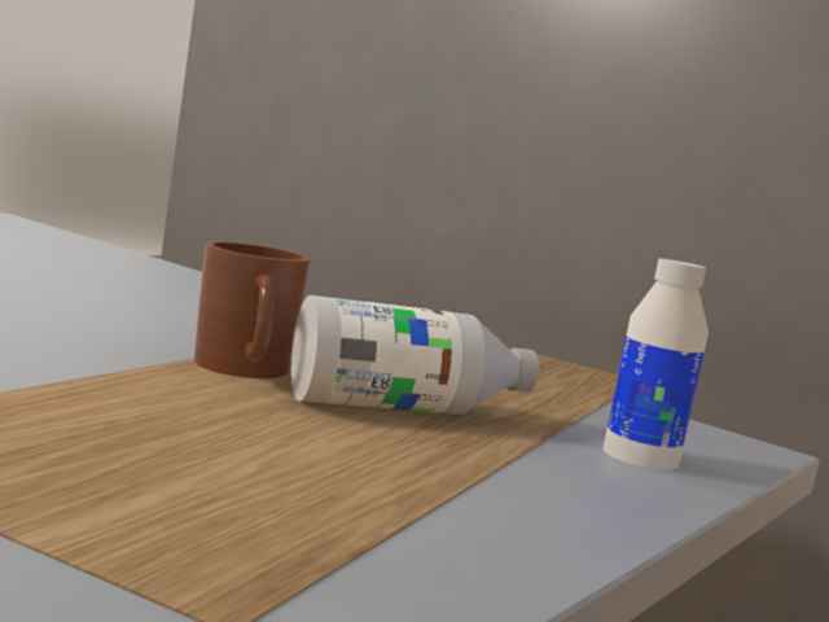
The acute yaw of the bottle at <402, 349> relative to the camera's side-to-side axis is 18°.
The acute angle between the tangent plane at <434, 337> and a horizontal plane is 51°.
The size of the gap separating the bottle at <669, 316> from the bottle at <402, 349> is 53 millimeters.
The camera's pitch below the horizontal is 9°.
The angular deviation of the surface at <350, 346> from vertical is 18°.
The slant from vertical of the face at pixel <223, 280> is 1°.
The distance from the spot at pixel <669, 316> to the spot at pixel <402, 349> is 168 millimeters.
